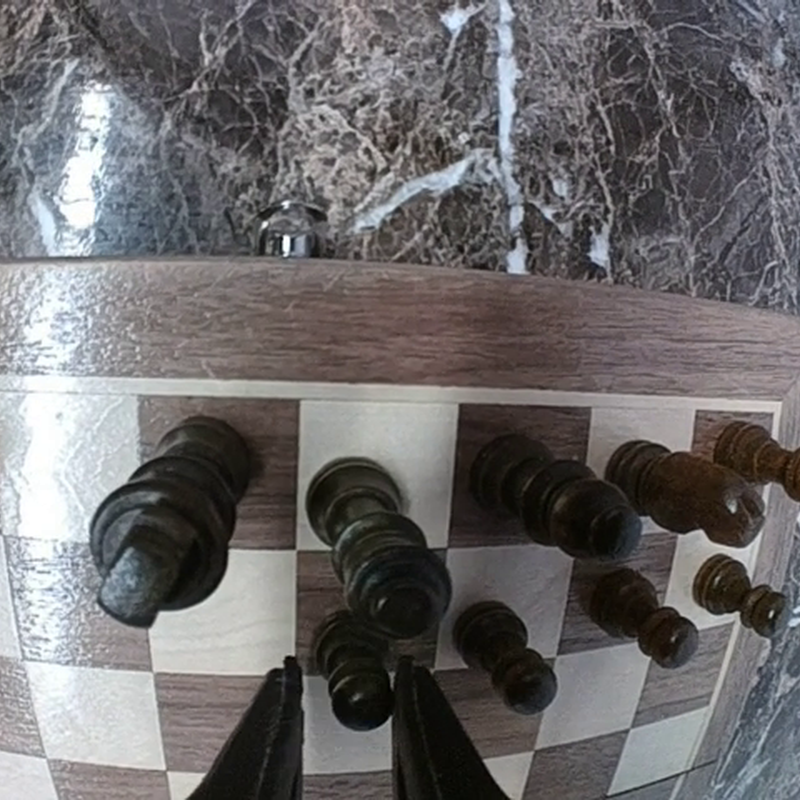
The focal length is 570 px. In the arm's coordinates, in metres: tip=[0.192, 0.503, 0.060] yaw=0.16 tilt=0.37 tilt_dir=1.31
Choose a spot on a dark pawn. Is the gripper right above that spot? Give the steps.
Dark pawn: at (359, 675)
Where the gripper would land: (348, 690)
Offset right in the picture ≈ 0.001 m
Offset up in the picture ≈ 0.007 m
Picture right, in the arm's axes = (cos(yaw), sin(yaw)) = (cos(0.16), sin(0.16)) = (0.987, 0.159)
Picture up, in the arm's axes = (-sin(yaw), cos(yaw)) = (-0.159, 0.987)
Move = offset right * picture right + offset up * picture up = 0.001 * (0.987, 0.159) + 0.007 * (-0.159, 0.987) = (0.000, 0.007) m
Target = tip + move = (0.192, 0.503) + (0.000, 0.007) = (0.192, 0.510) m
Length of the move = sqrt(0.000^2 + 0.007^2) = 0.007 m
Lined up (within 0.02 m)? 0.007 < 0.02, so yes
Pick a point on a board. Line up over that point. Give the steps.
Board: at (329, 317)
Where the gripper would land: (348, 690)
Offset right in the picture ≈ -0.001 m
Offset up in the picture ≈ 0.066 m
Picture right, in the arm's axes = (cos(yaw), sin(yaw)) = (cos(0.16), sin(0.16)) = (0.987, 0.159)
Picture up, in the arm's axes = (-sin(yaw), cos(yaw)) = (-0.159, 0.987)
Move = offset right * picture right + offset up * picture up = -0.001 * (0.987, 0.159) + 0.066 * (-0.159, 0.987) = (-0.011, 0.065) m
Target = tip + move = (0.192, 0.503) + (-0.011, 0.065) = (0.181, 0.568) m
Length of the move = sqrt((-0.011)^2 + 0.065^2) = 0.066 m
Lined up to begin with (within 0.02 m)? 0.066 >= 0.02, so no
